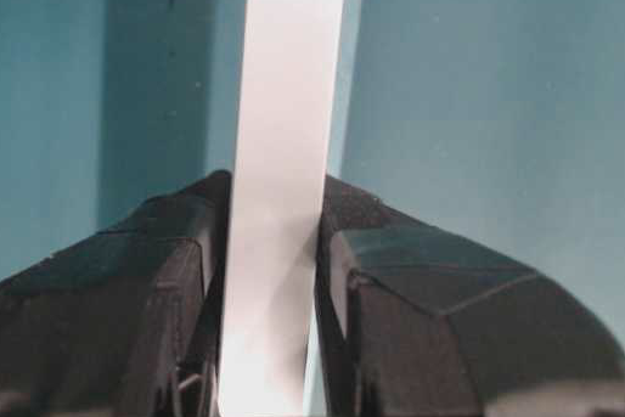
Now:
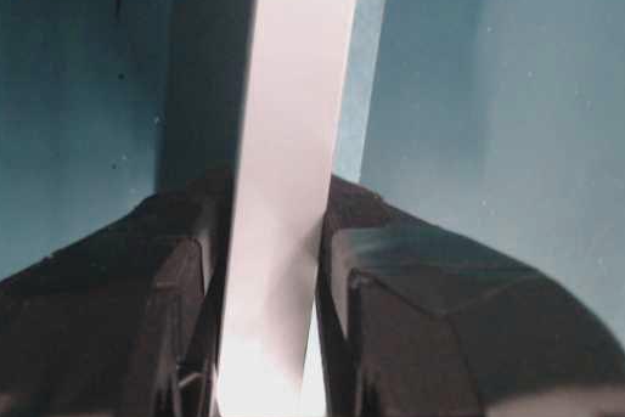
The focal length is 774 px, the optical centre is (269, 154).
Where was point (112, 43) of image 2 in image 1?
[171, 36]
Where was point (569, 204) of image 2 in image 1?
[494, 151]
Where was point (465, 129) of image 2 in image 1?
[416, 96]
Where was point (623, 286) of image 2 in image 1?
[537, 213]
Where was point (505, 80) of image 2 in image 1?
[443, 60]
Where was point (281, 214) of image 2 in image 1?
moved
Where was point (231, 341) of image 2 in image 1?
moved
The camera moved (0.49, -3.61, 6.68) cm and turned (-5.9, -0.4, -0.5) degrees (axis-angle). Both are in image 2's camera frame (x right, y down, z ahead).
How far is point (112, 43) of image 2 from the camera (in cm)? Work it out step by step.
Match in image 1: (171, 36)
Lens distortion: small
Without the rotation = (171, 36) rotated by (5.9, 0.4, 0.5) degrees = (176, -48)
Parallax in y = -48 − 43 = -91 px
Pixels from centre = -48 − 154 = -202 px
Depth = (focal length × move down − pixels from centre × move ahead) / parallax = (774 × (-3.61) − (-202) × 6.68) / (-91) = (-2794.14 − (-1349.36)) / (-91) = -1444.78 / (-91) = 15.9 cm
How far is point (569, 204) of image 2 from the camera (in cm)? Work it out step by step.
Match in image 1: (494, 151)
Lens distortion: small
Without the rotation = (494, 151) rotated by (5.9, 0.4, 0.5) degrees = (502, 73)
Parallax in y = 73 − 204 = -131 px
Pixels from centre = 73 − 154 = -81 px
Depth = (focal length × move down − pixels from centre × move ahead) / parallax = (774 × (-3.61) − (-81) × 6.68) / (-131) = (-2794.14 − (-541.08)) / (-131) = -2253.06 / (-131) = 17.2 cm
